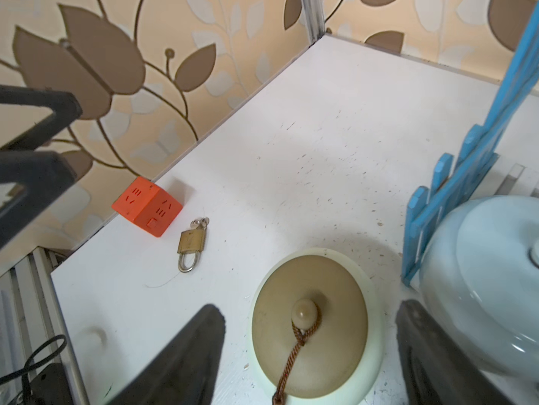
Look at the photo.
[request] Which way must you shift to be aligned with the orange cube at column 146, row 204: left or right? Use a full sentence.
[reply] In this image, the orange cube at column 146, row 204 sits on the gripper's left.
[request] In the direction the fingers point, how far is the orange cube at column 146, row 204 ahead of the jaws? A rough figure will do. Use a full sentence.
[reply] The approach depth from the fingertips to the orange cube at column 146, row 204 is about 25 centimeters.
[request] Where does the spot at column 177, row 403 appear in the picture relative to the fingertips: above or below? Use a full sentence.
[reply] In the picture, the spot at column 177, row 403 is below the fingertips.
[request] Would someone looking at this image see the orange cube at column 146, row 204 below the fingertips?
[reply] No.
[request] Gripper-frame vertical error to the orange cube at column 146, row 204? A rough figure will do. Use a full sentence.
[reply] The up/down offset of the orange cube at column 146, row 204 from the tool axis, in the gripper frame, is 12 centimeters down.
